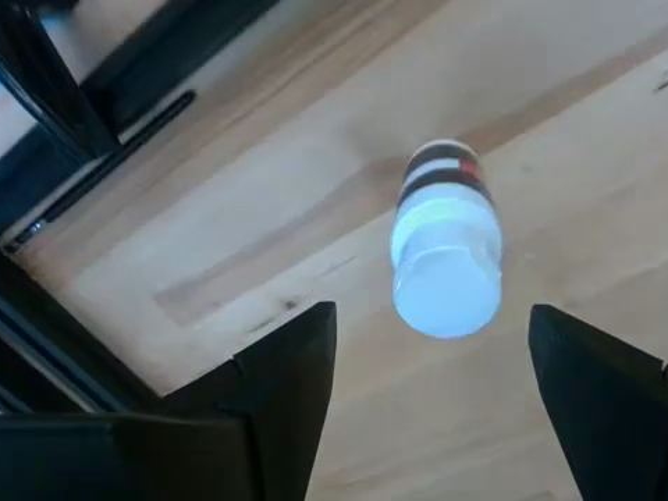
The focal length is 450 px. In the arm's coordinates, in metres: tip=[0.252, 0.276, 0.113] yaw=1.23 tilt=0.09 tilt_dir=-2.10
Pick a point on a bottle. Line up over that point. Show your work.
Bottle: at (447, 258)
Where the gripper would land: (436, 323)
Offset right in the image: about 0.002 m
Offset up in the image: about 0.018 m
Image right, in the arm's axes = (cos(yaw), sin(yaw)) = (cos(1.23), sin(1.23)) = (0.334, 0.942)
Image up, in the arm's axes = (-sin(yaw), cos(yaw)) = (-0.942, 0.334)
Move = offset right * image right + offset up * image up = 0.002 * (0.334, 0.942) + 0.018 * (-0.942, 0.334) = (-0.016, 0.008) m
New position = tip + move = (0.252, 0.276) + (-0.016, 0.008) = (0.236, 0.284) m
Length of the move = sqrt((-0.016)^2 + 0.008^2) = 0.018 m
Lined up to begin with (within 0.02 m)? 0.018 < 0.02, so yes
